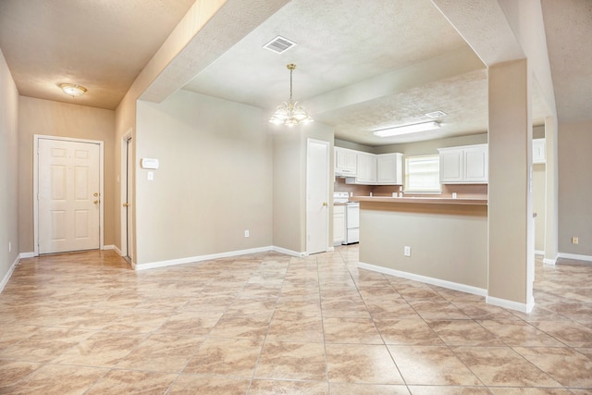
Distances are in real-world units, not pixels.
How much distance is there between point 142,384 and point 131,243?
319 centimetres

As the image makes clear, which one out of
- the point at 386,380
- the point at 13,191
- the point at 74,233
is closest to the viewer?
the point at 386,380

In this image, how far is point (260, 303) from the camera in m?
3.04

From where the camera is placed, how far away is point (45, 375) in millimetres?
1833

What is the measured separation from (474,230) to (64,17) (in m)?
4.65

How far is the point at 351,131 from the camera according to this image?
21.2ft

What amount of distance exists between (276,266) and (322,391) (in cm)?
293

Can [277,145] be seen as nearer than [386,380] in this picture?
No

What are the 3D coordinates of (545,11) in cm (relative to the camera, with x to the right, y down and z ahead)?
(280, -209, 338)

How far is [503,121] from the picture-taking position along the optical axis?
9.48ft

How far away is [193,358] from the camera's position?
6.61 feet

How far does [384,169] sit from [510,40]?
18.9ft

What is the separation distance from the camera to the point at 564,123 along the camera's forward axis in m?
5.21

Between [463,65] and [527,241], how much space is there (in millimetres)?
1951

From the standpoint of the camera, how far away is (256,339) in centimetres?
229

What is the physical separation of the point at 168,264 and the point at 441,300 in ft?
12.3

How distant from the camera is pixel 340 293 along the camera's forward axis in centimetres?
335

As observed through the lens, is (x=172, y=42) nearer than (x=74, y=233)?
Yes

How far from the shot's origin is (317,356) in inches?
80.3

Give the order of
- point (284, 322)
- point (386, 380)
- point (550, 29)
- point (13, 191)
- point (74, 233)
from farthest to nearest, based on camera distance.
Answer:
point (74, 233) → point (13, 191) → point (550, 29) → point (284, 322) → point (386, 380)

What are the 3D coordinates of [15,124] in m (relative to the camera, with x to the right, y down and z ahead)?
(-4.26, -1.11, 4.56)

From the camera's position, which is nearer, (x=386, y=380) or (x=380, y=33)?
(x=386, y=380)

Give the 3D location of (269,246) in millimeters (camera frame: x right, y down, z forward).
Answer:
(-510, 948, 5816)
